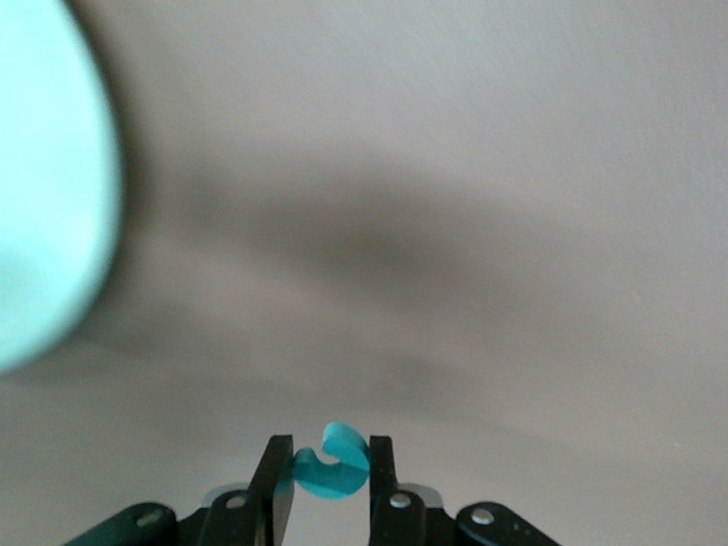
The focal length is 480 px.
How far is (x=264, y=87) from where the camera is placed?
17.5 cm

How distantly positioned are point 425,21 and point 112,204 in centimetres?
13.7

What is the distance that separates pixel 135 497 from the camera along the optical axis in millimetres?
239

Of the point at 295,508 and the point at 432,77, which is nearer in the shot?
the point at 432,77

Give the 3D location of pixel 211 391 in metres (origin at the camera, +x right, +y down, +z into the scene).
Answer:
(-0.070, 0.054, 0.217)

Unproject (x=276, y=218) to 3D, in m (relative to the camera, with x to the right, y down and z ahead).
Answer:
(-0.035, -0.021, 0.190)

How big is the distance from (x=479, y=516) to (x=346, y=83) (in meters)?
0.144

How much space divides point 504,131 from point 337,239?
0.074 m

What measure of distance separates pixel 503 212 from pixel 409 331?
6.2cm

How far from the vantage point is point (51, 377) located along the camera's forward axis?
21.8cm

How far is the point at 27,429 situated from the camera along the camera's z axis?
0.229m

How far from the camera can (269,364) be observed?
21.1 centimetres

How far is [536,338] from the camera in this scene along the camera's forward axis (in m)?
0.201

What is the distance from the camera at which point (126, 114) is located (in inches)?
7.07

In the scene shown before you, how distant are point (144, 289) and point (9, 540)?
17.7 centimetres

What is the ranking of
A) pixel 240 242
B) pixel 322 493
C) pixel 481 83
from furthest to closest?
pixel 240 242
pixel 481 83
pixel 322 493

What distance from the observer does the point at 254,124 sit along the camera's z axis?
0.179m

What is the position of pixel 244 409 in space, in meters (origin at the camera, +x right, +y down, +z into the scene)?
(-0.055, 0.063, 0.219)

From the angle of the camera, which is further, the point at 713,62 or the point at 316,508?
the point at 316,508

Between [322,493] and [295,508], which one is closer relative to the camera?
[322,493]

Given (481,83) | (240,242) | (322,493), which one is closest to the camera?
(322,493)

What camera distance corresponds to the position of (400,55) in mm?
170

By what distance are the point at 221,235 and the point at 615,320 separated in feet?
0.541
